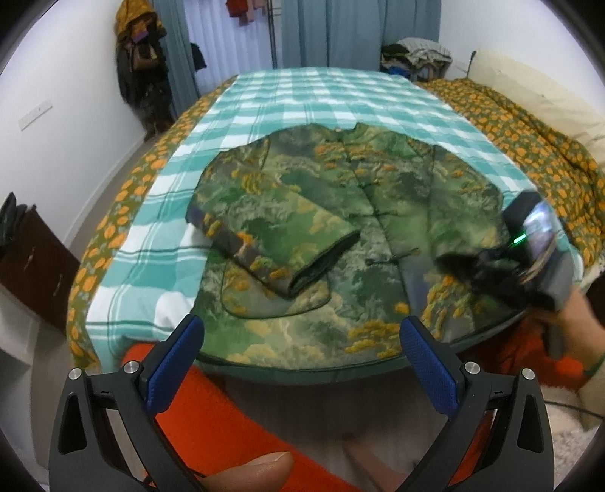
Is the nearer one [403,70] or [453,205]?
[453,205]

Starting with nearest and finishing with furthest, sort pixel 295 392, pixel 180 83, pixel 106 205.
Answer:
pixel 295 392 < pixel 106 205 < pixel 180 83

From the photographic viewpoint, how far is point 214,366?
0.222 meters

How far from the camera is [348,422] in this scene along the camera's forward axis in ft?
1.681

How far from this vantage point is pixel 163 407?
0.199 ft

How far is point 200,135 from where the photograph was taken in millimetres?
625

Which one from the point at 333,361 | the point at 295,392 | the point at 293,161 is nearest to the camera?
the point at 333,361

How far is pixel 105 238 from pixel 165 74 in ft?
8.090

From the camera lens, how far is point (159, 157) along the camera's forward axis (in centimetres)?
53.2

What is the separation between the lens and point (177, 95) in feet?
6.715

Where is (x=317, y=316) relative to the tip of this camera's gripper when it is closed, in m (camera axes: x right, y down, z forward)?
(0.016, 0.034, 0.111)

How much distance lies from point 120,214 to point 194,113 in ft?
2.172

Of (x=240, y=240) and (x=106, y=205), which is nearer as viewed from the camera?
(x=240, y=240)

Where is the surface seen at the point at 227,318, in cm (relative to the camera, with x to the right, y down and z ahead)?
(-8.3, 7.4, 24.3)

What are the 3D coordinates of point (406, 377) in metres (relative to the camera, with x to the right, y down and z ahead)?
(0.313, 0.378, 0.578)

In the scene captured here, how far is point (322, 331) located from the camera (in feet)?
0.761

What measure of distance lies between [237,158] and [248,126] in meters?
0.336

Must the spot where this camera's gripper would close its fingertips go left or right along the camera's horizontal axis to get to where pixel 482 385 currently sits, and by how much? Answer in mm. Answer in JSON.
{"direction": "right", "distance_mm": 61}

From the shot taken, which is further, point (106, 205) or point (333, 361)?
point (106, 205)

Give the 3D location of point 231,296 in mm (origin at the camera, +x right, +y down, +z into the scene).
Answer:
(-82, 52, 259)

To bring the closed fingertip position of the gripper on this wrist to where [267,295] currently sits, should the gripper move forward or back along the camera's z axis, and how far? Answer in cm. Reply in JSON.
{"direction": "forward", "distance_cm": 12.6}

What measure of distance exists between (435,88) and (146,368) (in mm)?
1913

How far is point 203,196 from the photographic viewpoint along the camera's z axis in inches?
11.87

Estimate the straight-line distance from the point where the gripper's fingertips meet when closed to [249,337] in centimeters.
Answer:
12.5

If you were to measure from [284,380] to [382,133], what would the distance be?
0.591 m

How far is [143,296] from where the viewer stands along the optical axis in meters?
0.273

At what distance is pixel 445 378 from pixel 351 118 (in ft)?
2.615
